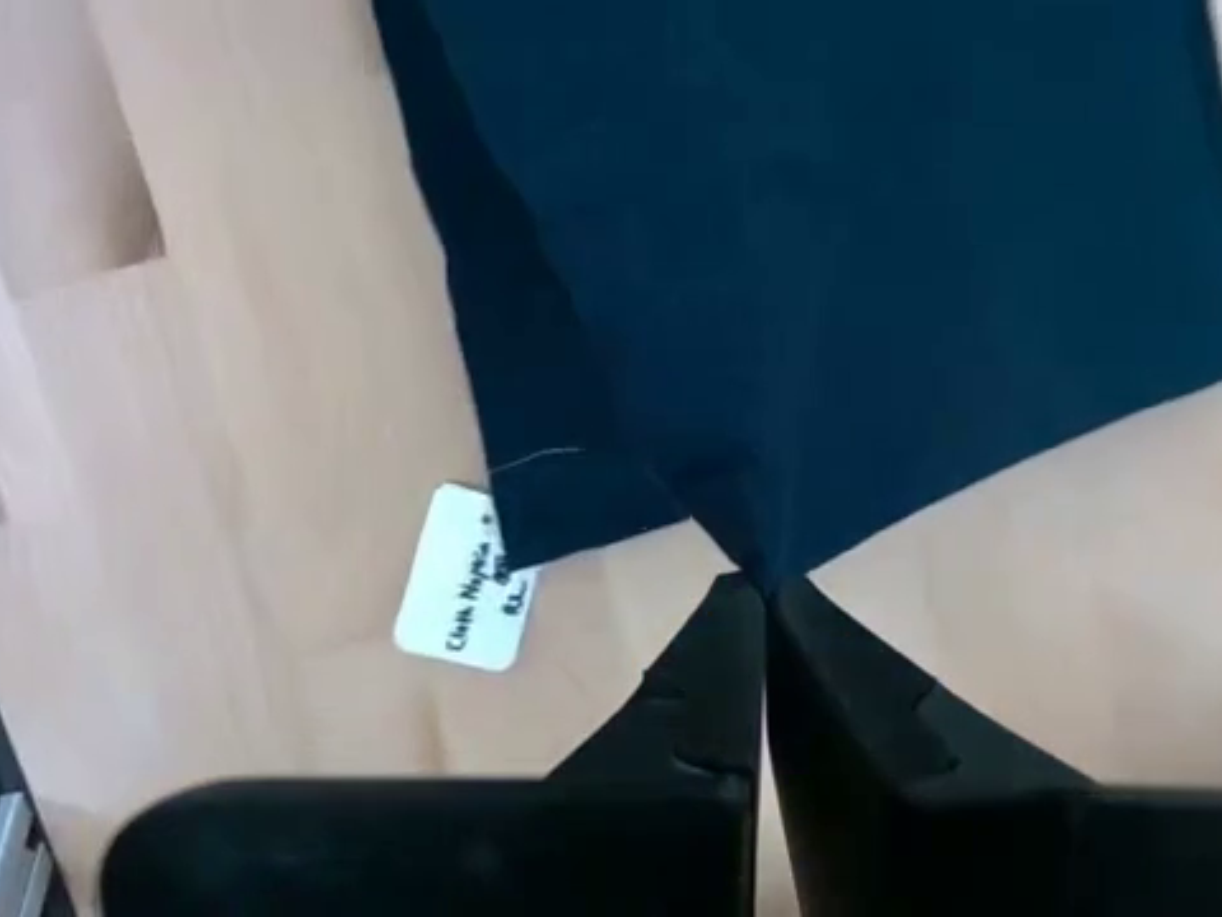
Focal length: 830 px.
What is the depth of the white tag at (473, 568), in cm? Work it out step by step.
True span ≈ 5.1 cm
Edges: (450, 661), (492, 498)
Apparent span = √((492 − 450)² + (661 − 498)²) = 168 px
Depth = focal length × true span / apparent span = 830 × 5.1 / 168 = 25.2 cm
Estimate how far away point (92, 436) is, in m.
0.234
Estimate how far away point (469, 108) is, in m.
0.224
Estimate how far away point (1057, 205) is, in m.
0.230
